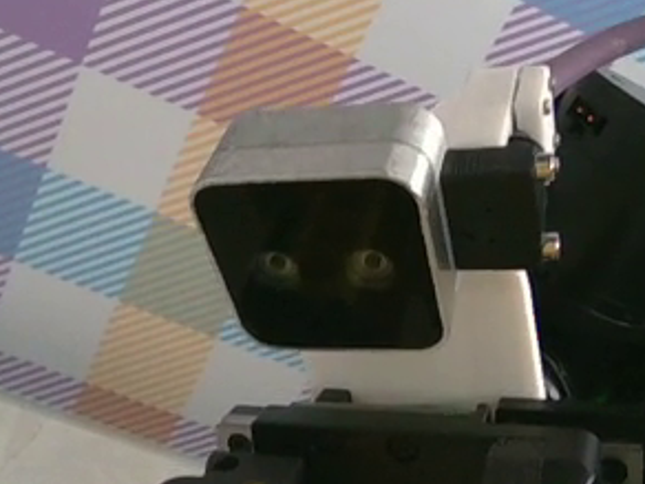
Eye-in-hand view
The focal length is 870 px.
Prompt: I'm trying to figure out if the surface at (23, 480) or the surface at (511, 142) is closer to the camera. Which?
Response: The surface at (511, 142) sits closer.

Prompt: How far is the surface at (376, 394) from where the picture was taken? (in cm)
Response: That's 19.4 cm.

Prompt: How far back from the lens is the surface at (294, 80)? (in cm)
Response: 63.9 cm or so.

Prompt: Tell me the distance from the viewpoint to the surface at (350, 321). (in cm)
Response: Roughly 16.8 cm.

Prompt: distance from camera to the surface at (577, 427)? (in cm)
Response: Looks like 17.4 cm.

